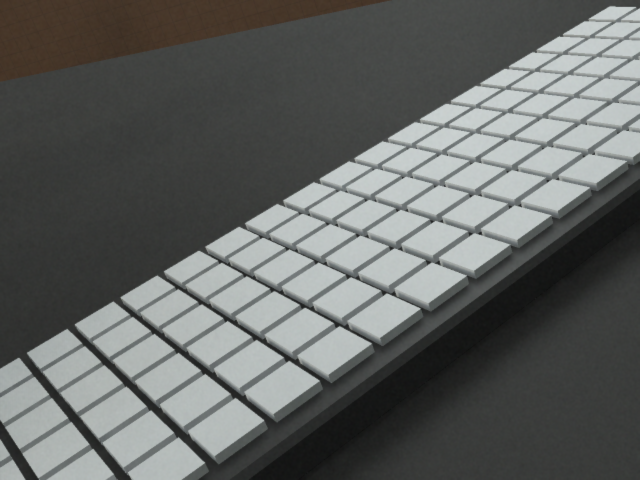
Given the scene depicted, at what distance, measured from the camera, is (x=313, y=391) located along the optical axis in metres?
0.236

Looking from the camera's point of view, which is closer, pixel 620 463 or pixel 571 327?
pixel 620 463

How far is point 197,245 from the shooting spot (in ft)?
1.242

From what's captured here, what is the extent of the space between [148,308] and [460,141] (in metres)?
0.141

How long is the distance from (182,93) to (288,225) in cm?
30.8

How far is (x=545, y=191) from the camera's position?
11.35 inches

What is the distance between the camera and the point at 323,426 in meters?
0.228

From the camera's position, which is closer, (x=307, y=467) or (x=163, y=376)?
(x=307, y=467)

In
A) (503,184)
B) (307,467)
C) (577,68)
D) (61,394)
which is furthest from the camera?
(577,68)

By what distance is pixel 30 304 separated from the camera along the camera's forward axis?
379 millimetres

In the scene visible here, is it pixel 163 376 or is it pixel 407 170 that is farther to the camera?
pixel 407 170

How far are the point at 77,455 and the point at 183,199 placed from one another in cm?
20.5

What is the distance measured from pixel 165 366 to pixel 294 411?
0.054 metres

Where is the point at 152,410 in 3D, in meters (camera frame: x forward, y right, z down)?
(0.254, -0.049, 0.050)

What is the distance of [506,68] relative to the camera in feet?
1.342

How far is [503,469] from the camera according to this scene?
0.691ft

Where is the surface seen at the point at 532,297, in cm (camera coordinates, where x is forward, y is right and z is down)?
(26.3, 6.5, 1.8)

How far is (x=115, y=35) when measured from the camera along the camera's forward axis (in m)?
3.073

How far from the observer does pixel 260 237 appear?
0.333 metres

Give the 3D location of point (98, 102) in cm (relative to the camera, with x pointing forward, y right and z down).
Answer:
(65.9, -17.0, -10.5)

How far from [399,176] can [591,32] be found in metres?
0.142

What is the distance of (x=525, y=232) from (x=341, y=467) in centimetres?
9.5

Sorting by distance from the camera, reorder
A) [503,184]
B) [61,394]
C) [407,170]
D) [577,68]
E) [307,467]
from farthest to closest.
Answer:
1. [577,68]
2. [407,170]
3. [503,184]
4. [61,394]
5. [307,467]
